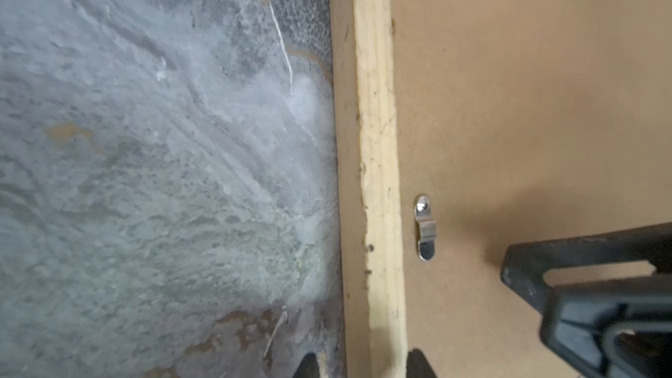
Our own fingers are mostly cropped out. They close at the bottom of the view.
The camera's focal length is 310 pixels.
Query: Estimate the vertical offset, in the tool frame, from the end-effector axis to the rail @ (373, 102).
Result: Up by 0.067 meters.
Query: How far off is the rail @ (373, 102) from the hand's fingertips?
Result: Roughly 0.079 meters.
